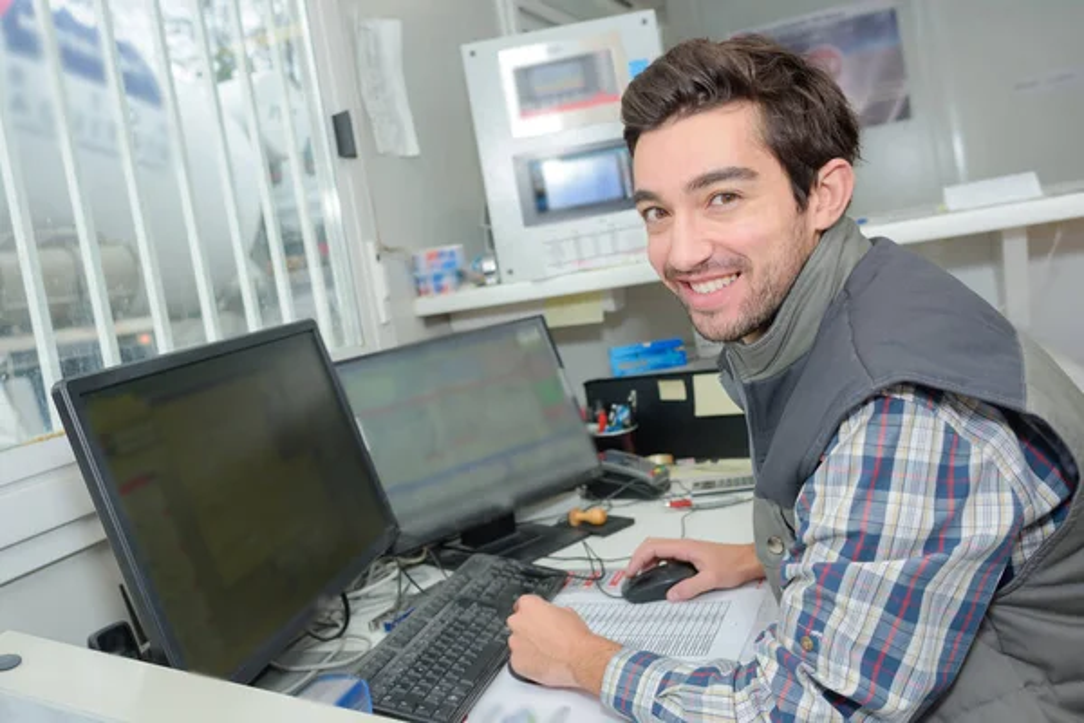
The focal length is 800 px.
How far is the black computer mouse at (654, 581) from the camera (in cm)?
111.5
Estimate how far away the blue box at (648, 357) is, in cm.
184.8
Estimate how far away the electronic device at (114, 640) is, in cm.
86.3
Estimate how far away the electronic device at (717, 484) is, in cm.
151.4
